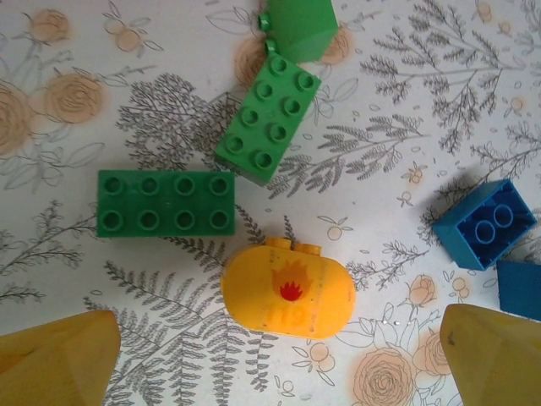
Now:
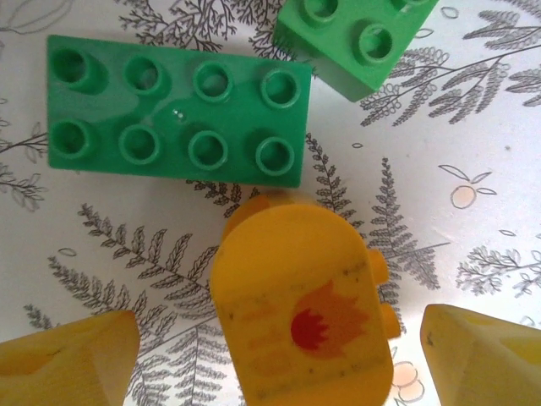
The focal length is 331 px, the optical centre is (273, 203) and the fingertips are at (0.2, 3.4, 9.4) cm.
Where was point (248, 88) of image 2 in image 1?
[203, 187]
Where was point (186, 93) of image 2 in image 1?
[171, 192]
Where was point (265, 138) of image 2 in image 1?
[213, 210]
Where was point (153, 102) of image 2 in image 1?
[154, 198]
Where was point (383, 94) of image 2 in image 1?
[278, 181]
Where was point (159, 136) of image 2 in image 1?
[158, 214]
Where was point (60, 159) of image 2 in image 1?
[105, 231]
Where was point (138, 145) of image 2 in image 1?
[147, 220]
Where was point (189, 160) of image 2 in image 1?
[175, 225]
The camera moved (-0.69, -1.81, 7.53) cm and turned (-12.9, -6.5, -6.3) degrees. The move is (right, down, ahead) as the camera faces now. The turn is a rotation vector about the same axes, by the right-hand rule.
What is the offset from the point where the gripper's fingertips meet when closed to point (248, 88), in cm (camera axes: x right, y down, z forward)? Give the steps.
Match in image 1: (203, 187)
Lens distortion: small, but the point shifts too little to triangulate reliably
Depth ≈ 8.1 cm
Right of the camera = (x - centre x) · depth / focal length = (248 - 273) · 8.1 / 331 = -0.6 cm
Down from the camera = (y - centre y) · depth / focal length = (88 - 203) · 8.1 / 331 = -2.8 cm
From the fingertips = (right, down, depth) - fingertips = (-0.6, -2.8, 8.1) - (0.2, 3.4, 9.4) = (-0.8, -6.2, -1.3) cm
Between the fingers? no
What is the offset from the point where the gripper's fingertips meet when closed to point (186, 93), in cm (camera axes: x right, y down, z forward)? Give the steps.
Match in image 1: (171, 192)
Lens distortion: small
With the camera's turn undone = (171, 192) rotated by (12.9, 6.5, 6.3) degrees = (214, 108)
Disparity in x = 214 - 186 = 28 px
Pixels from centre = 214 - 273 = -59 px
Depth = (focal length · move right - pixels from centre · move ahead) / disparity = (331 · (-0.69) - (-59) · 7.53) / 28 = (-228.39 - (-444.27)) / 28 = 215.88 / 28 = 7.7 cm
Right of the camera = (x - centre x) · depth / focal length = (186 - 273) · 7.7 / 331 = -2.0 cm
Down from the camera = (y - centre y) · depth / focal length = (93 - 203) · 7.7 / 331 = -2.6 cm
From the fingertips = (right, down, depth) - fingertips = (-2.0, -2.6, 7.7) - (0.2, 3.4, 9.4) = (-2.2, -6.0, -1.7) cm
Between the fingers? no
